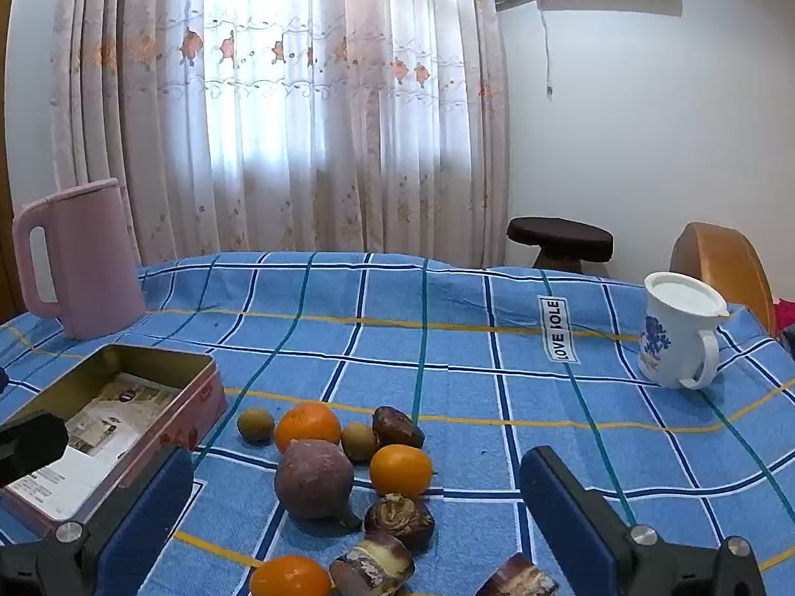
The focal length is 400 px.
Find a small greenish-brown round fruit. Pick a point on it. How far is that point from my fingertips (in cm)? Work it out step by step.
Where the fingertips would meet: at (357, 442), depth ≈ 12.9 cm
Small greenish-brown round fruit: at (358, 438), depth ≈ 26.7 cm
Forward = object depth - fingertip depth = 26.7 - 12.9 = 13.8 cm
Right of the fingertips ≈ 0.2 cm
Down from the fingertips ≈ 3.5 cm
Distance = √(forward² + right² + down²) = √(13.8² + 0.2² + 3.5²) = 14.2 cm
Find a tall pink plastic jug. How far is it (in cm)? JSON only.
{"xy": [100, 298], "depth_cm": 47.2}
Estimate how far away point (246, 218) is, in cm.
130.9
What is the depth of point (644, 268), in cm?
191.4
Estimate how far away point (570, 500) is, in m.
0.08
